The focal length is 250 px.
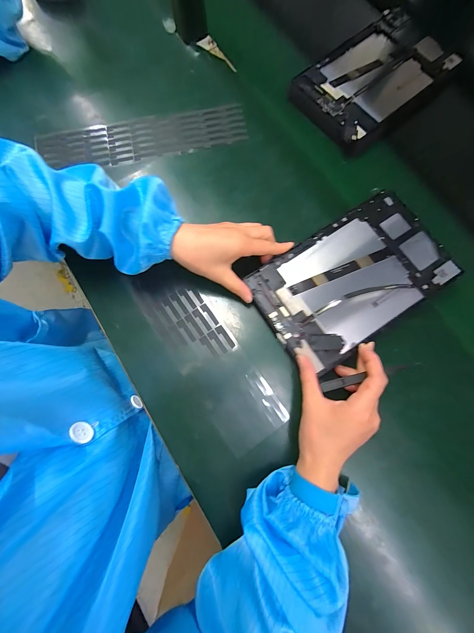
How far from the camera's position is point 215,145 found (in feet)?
1.265

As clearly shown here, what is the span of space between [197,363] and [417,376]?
0.919ft

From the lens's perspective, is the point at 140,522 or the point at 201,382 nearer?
the point at 140,522

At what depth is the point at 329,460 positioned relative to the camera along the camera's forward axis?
10.13 inches

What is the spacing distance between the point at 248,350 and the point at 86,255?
0.237m

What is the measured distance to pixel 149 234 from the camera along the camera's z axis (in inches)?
10.46

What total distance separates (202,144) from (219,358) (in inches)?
13.21

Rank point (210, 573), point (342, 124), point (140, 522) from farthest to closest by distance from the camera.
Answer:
point (342, 124) > point (210, 573) > point (140, 522)

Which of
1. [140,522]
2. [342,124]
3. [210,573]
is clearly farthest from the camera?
[342,124]

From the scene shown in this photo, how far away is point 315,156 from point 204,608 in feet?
1.852

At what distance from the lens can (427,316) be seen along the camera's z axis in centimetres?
33.3

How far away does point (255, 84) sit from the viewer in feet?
1.308

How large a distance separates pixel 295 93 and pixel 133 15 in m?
0.667

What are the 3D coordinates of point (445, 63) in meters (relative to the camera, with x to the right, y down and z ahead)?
(0.322, -0.393, 0.381)

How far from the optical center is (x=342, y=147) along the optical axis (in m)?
0.370

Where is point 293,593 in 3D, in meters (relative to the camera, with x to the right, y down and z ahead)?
(0.048, 0.238, 0.217)

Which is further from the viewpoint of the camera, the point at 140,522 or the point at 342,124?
the point at 342,124

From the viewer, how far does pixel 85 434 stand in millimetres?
225

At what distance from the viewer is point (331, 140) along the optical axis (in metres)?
0.373

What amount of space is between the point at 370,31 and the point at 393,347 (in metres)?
0.503

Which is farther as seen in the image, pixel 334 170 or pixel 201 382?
pixel 334 170

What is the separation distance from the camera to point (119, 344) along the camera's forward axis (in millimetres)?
329

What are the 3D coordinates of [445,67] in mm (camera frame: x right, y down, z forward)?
(324, -387, 383)
